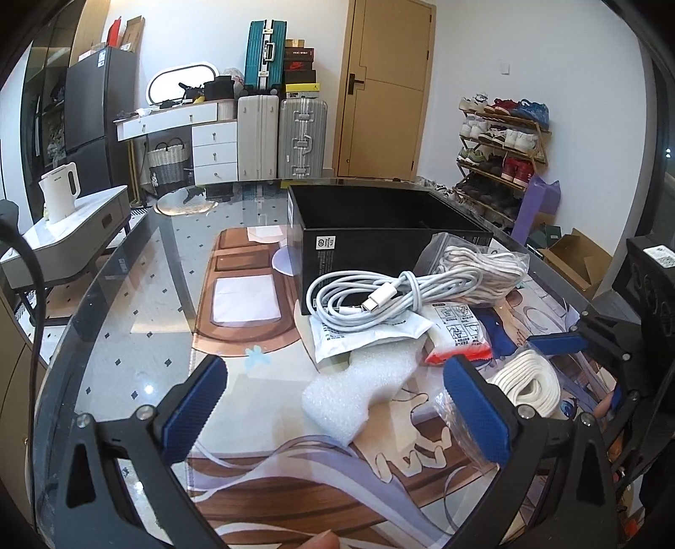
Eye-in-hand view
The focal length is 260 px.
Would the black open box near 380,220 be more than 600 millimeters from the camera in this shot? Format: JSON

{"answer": false}

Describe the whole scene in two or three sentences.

A glass table with a printed illustrated mat holds a black box, bundled white cables, small packets and a piece of white foam, with dark gripper jaws with blue pads in the foreground. Behind it is a bright room with a closed door, stacked suitcases, a white dressing table, a dark fridge and a rack full of shoes. A white kettle stands on a side table at the left.

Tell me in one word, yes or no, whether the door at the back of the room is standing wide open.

No

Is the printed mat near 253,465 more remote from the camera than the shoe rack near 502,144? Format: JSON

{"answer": false}

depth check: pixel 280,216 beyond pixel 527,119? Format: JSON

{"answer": false}

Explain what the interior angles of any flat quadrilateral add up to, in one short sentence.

They add up to 360 degrees.

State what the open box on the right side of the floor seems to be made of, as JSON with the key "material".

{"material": "cardboard"}

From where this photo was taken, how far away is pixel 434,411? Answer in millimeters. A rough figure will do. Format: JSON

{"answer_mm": 142}

